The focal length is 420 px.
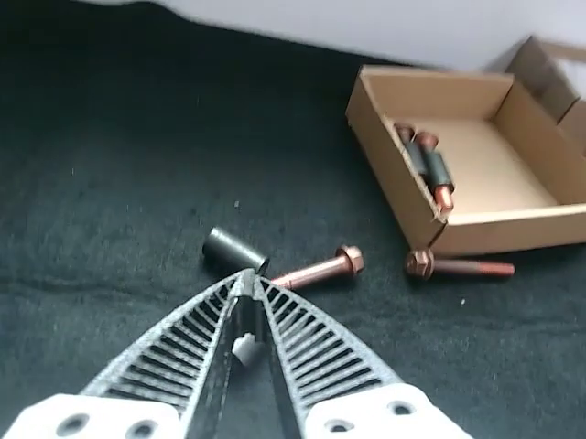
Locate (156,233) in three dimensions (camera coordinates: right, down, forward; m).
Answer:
(-0.074, 0.012, 0.240)

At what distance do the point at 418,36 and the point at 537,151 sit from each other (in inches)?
6.37

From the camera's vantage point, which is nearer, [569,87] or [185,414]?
[185,414]

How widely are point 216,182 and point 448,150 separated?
0.689ft

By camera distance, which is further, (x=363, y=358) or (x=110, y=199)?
(x=110, y=199)

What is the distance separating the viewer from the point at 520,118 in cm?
38.6

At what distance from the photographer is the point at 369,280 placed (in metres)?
0.256

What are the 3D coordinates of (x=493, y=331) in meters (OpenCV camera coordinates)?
(0.124, 0.071, 0.250)

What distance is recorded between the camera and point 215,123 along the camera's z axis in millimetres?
314

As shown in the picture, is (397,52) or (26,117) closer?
(26,117)

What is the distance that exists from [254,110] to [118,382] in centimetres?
27.7

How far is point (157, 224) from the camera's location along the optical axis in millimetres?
244

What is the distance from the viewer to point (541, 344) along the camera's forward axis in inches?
9.92

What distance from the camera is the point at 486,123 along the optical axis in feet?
1.334

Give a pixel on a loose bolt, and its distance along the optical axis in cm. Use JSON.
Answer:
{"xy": [317, 273], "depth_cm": 24.2}

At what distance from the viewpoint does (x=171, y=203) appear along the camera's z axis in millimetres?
257

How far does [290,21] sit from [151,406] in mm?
402

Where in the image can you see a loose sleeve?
(233, 249)

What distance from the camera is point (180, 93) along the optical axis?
0.326 metres
